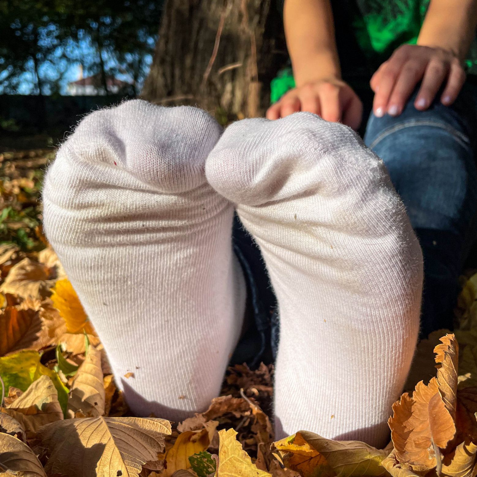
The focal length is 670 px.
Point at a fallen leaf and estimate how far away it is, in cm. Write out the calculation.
Pixel: (428, 413)
Edges: (410, 464), (454, 337)
Apparent size = √((454 - 410)² + (464 - 337)²) = 134 px
Real size ≈ 7.9 cm
Depth = focal length · real size / apparent size = 670 · 7.9 / 134 = 39.5 cm
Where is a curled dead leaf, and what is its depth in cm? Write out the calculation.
Pixel: (88, 388)
Edges: (85, 415), (93, 347)
Apparent size = √((93 - 85)² + (415 - 347)²) = 68 px
Real size ≈ 4.9 cm
Depth = focal length · real size / apparent size = 670 · 4.9 / 68 = 48.3 cm
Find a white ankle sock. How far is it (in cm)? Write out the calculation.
Pixel: (327, 270)
Edges: (289, 117), (372, 444)
Apparent size = √((372 - 289)² + (444 - 117)²) = 337 px
Real size ≈ 20.5 cm
Depth = focal length · real size / apparent size = 670 · 20.5 / 337 = 40.8 cm
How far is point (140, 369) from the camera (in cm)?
48.3
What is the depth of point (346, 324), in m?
0.417
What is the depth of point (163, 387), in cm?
48.5
